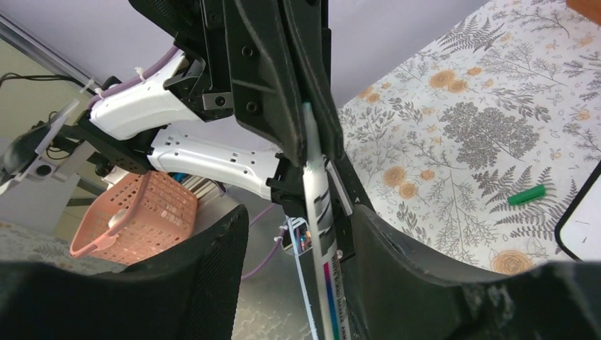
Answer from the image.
Input: I need to know which of pixel (512, 75) and pixel (422, 94) is farther from the camera.
Output: pixel (422, 94)
Input: depth of pixel (516, 52)
Output: 20.1 in
Input: Pixel (203, 298) is how far from the camera?
Output: 3.1 in
Input: If you measured straight from pixel (512, 75) to pixel (516, 52) with a ruler, what would you get?
Output: 2.1 in
Input: From this vantage point, how far off is pixel (500, 78)?
Output: 19.7 in
